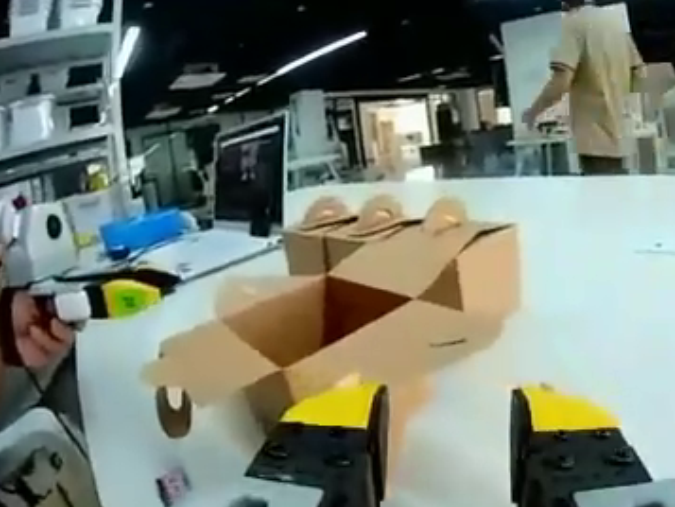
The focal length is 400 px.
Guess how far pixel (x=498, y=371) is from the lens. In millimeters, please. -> 272 mm
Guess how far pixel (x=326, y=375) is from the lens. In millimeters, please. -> 190 mm
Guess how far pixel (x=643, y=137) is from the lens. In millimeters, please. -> 2346 mm
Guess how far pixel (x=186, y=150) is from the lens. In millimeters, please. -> 5423 mm
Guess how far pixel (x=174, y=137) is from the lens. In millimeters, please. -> 5358 mm
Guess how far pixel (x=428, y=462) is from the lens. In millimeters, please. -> 208 mm
